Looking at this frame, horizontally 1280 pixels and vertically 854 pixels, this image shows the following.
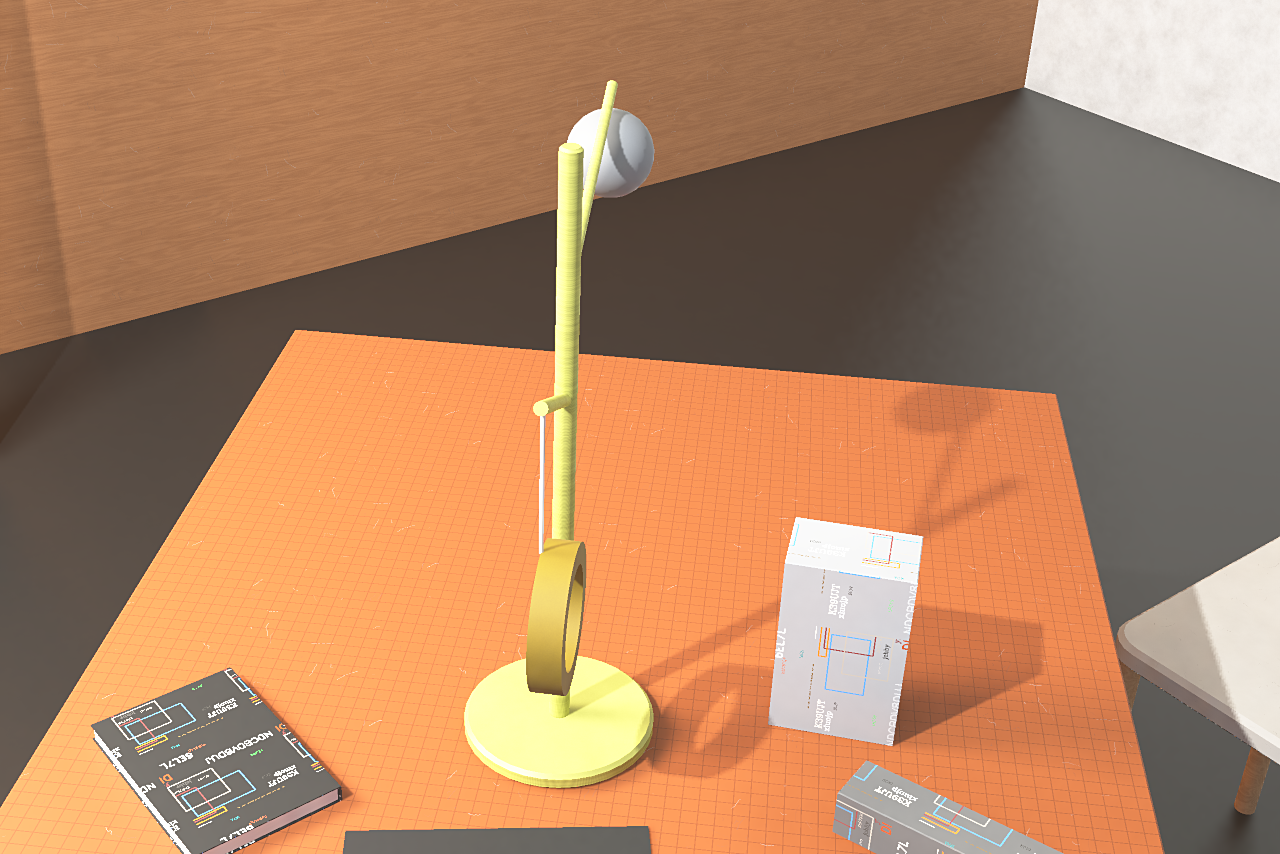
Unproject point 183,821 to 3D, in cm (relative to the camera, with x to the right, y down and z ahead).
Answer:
(-32.8, 28.4, 119.1)

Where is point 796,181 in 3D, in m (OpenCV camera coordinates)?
(0.392, -0.615, 4.149)

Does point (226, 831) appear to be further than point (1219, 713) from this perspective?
No

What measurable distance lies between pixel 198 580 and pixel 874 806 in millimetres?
636

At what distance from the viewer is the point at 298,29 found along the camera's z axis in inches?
130.44

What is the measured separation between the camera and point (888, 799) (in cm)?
120.4

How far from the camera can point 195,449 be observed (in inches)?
115.97

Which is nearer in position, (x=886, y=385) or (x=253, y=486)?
(x=253, y=486)

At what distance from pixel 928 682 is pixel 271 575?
583 millimetres

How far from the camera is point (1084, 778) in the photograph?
1290 mm

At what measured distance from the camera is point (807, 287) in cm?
362.3

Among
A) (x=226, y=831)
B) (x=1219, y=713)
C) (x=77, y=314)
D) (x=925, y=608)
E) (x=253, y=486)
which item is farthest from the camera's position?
(x=77, y=314)

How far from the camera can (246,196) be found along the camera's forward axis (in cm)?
340.3

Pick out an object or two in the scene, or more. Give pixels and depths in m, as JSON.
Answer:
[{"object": "ball", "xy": [618, 152], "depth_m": 1.215}, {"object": "box", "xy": [844, 630], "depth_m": 1.267}]

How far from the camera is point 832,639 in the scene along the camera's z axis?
4.178 feet

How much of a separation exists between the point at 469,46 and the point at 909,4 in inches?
54.56

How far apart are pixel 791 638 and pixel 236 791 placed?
43.2 cm

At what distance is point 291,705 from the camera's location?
4.350 feet
